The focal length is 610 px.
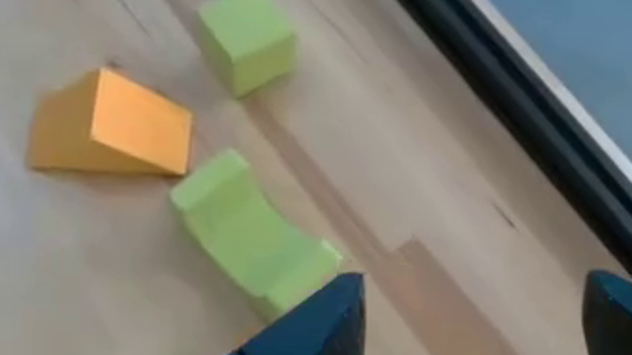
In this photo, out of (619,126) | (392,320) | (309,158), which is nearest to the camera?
(392,320)

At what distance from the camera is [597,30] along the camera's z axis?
4.830ft

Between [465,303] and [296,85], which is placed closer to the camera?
[465,303]

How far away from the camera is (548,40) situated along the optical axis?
1.436 metres

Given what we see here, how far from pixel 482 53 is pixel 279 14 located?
0.094m

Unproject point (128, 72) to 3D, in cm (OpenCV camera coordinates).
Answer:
(-7.8, -4.5, 27.8)

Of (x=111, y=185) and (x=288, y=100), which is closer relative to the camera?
(x=111, y=185)

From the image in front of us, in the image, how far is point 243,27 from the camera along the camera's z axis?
0.256 m

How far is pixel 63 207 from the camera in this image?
0.252 m

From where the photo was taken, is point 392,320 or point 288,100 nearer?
point 392,320

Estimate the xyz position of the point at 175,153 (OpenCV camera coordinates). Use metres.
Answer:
(-0.054, -0.010, 0.257)

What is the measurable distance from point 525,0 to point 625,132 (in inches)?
16.50

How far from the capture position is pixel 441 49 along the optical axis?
295mm

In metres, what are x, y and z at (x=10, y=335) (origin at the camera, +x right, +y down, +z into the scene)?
(-0.105, 0.055, 0.231)

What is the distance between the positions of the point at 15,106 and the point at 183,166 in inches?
2.78

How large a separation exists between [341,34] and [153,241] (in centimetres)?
12.9

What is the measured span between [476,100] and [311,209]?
0.098 meters

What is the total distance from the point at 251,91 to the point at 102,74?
62mm

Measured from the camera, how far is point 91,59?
0.916 feet

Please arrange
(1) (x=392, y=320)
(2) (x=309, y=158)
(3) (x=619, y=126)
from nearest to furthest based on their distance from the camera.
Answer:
(1) (x=392, y=320)
(2) (x=309, y=158)
(3) (x=619, y=126)

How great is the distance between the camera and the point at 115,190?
0.256 metres

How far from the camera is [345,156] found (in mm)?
271

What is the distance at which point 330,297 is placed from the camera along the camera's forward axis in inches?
3.68
